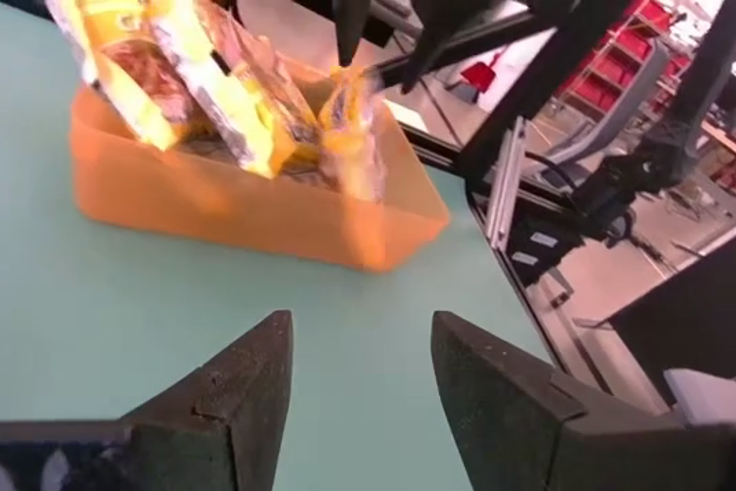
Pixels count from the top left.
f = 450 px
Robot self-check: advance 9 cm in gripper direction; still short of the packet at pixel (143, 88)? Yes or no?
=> yes
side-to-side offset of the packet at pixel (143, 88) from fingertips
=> left: 101 mm
